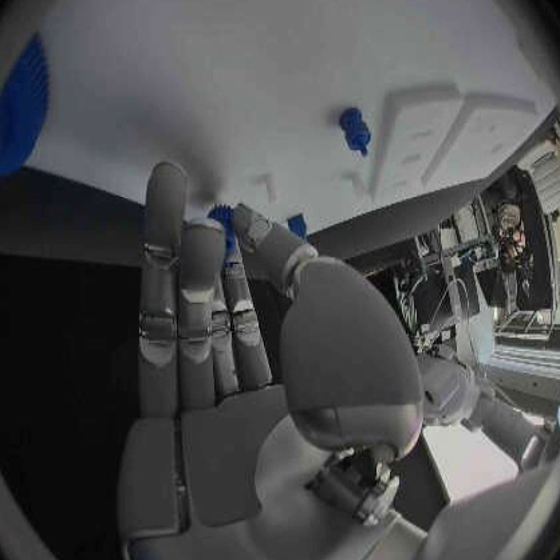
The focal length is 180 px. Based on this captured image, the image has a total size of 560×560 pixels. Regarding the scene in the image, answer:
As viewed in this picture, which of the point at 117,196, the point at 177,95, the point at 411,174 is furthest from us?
the point at 411,174

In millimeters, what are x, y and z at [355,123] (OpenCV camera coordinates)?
(40, -66, 78)

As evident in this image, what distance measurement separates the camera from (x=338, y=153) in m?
0.111

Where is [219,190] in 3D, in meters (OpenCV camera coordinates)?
(-0.043, -0.051, 0.118)

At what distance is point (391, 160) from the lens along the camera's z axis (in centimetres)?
11.3

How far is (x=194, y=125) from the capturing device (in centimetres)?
6.7

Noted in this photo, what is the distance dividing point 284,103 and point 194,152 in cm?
5.0

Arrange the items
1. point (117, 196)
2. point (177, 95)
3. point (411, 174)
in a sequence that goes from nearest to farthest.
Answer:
point (177, 95) < point (117, 196) < point (411, 174)

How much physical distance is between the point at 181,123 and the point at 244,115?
0.097 feet

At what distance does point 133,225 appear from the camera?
0.399ft

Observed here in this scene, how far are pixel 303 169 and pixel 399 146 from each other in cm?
7.2

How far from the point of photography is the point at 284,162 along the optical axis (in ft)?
0.362

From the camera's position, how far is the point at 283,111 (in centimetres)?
7.4

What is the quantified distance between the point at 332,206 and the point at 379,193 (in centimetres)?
5.3

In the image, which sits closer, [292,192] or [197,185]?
[197,185]

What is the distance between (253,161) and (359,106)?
6.7 centimetres

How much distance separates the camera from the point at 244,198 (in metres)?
0.137

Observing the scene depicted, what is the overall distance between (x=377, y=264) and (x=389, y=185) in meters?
1.288

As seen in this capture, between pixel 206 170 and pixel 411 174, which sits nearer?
pixel 206 170

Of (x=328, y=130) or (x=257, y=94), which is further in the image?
(x=328, y=130)

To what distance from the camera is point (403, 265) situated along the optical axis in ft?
4.183

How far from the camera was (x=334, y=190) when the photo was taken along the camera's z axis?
0.158m

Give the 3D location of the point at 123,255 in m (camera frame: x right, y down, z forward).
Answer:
(-0.173, -0.023, 0.155)
